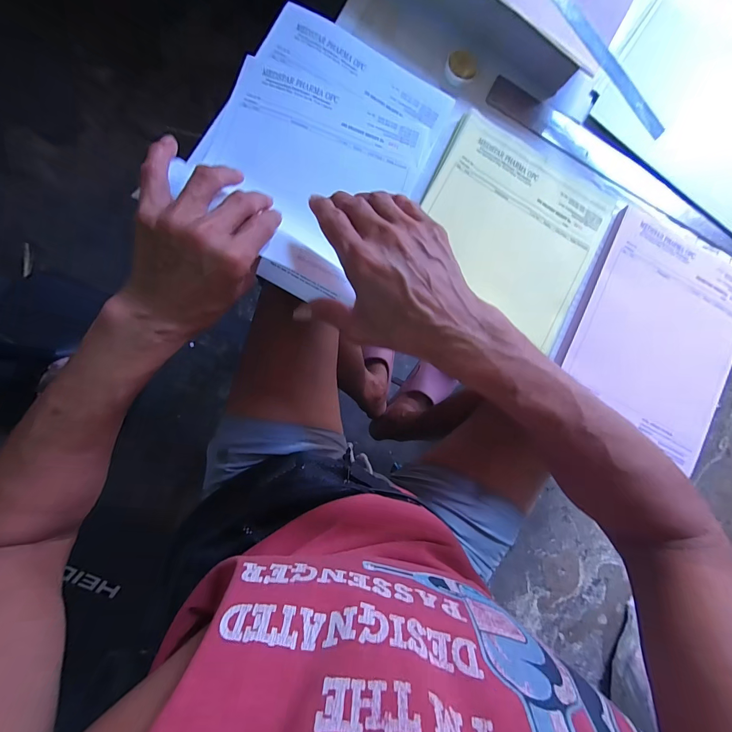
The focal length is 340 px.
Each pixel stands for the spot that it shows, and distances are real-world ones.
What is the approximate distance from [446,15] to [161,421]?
1237mm

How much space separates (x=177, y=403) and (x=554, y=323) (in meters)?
1.16

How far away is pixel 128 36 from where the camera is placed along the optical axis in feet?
3.77

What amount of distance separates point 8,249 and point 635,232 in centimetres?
153.0

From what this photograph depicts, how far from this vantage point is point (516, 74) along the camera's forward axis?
0.44 m

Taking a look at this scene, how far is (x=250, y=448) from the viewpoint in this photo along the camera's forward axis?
46.1 centimetres

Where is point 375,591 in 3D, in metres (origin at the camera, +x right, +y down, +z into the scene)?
(0.006, 0.139, 0.211)

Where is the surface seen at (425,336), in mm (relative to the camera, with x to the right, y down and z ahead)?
(42, -21, 239)

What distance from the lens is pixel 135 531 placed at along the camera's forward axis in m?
1.11

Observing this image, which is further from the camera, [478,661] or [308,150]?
[308,150]

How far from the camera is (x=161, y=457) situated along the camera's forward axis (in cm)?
116.6

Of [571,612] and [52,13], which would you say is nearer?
[52,13]

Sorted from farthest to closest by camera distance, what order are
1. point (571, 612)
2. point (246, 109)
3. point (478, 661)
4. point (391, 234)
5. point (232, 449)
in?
point (571, 612) → point (232, 449) → point (246, 109) → point (391, 234) → point (478, 661)

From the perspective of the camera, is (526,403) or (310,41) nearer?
(526,403)

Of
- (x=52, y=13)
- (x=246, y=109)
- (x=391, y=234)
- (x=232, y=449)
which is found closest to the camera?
(x=391, y=234)

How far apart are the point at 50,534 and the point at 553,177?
627 mm

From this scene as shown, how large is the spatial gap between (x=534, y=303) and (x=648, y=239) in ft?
0.59

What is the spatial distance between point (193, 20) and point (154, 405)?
1362 mm

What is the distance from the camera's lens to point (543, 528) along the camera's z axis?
126.0 cm

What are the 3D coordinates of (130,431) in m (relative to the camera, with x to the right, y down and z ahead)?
(-0.755, 0.210, 1.103)

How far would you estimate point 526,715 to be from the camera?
164mm

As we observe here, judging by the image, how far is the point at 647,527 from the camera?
25.3 cm

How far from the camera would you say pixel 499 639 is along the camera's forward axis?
0.21 metres
